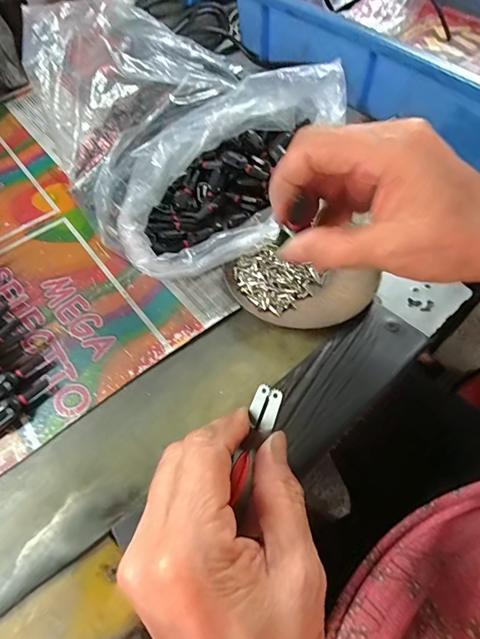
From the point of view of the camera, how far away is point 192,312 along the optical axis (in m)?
0.291

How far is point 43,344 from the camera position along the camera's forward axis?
0.929 ft

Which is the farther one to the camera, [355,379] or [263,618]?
[355,379]

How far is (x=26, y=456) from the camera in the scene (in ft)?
0.797

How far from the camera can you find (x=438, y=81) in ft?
1.076

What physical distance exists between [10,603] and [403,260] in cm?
26.3

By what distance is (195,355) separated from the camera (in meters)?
0.274

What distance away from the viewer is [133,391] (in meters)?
0.262

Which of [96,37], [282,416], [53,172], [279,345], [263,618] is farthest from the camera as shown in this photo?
[53,172]

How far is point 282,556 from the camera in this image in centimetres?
14.2

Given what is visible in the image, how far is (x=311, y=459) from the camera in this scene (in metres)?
0.236

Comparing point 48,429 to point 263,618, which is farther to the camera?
point 48,429

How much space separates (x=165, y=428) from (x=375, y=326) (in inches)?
6.20

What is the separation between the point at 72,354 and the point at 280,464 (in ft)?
0.595

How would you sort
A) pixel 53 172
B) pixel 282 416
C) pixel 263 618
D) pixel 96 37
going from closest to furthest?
pixel 263 618, pixel 282 416, pixel 96 37, pixel 53 172

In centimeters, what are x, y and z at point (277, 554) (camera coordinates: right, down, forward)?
(1.4, 8.6, 14.3)

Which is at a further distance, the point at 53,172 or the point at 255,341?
the point at 53,172

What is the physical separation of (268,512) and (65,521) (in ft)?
0.443

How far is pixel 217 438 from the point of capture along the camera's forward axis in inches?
6.03

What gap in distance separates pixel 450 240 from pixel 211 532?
0.154 meters

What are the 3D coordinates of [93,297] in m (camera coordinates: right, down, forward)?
(-0.116, -0.018, 0.305)

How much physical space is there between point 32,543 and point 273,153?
33.3 centimetres

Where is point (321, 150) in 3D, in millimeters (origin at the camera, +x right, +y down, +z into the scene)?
(36, -75, 172)
